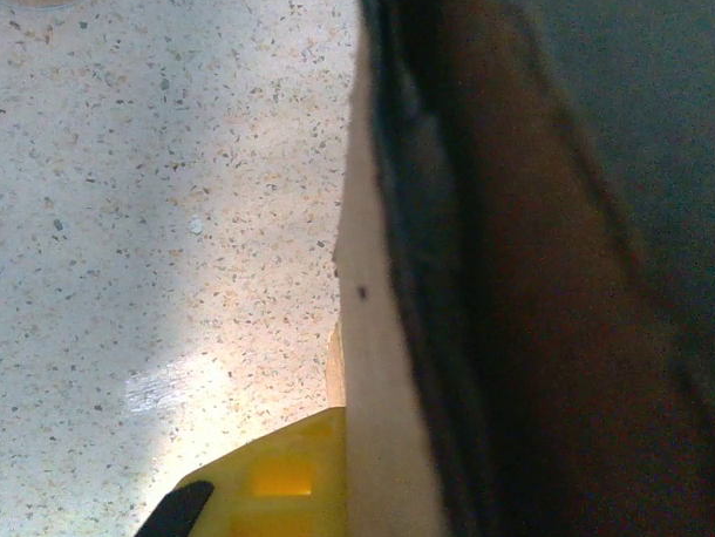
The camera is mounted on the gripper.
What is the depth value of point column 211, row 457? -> About 29.3 centimeters.
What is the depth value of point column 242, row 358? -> About 27.9 centimeters.
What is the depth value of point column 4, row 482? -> About 24.5 centimeters.
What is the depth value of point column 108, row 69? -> About 20.7 centimeters.
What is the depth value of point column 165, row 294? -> About 24.9 centimeters.
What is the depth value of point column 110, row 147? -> About 21.7 centimeters.
